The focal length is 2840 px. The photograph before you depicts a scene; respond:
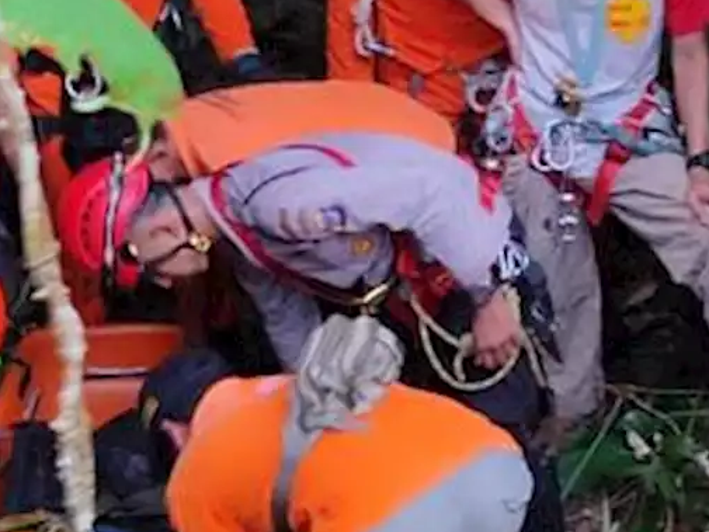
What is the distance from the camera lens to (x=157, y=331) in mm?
5157

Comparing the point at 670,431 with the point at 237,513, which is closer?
the point at 237,513

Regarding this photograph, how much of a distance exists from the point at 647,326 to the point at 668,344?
57 mm

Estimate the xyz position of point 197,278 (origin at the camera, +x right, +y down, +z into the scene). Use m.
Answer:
(-0.28, 0.02, 5.07)

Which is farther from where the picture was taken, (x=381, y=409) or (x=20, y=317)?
(x=20, y=317)

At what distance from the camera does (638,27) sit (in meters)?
5.50

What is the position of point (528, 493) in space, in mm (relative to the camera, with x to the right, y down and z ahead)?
(263, 343, 4291)

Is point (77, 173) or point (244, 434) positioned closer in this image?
point (244, 434)

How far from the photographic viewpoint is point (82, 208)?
4.74 m

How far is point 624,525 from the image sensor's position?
5.17m

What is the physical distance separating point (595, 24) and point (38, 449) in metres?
1.45

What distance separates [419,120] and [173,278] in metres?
0.52

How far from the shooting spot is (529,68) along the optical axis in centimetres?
554

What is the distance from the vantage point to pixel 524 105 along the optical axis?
550 centimetres

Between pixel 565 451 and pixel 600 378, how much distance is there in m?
0.18

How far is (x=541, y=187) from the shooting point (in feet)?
17.7

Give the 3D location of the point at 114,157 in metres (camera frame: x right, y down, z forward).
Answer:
(-0.42, -0.19, 4.97)

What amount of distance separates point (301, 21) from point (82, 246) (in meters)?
2.44

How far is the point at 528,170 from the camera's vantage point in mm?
5419

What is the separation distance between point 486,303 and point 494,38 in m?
1.02

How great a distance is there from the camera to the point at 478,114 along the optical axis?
224 inches
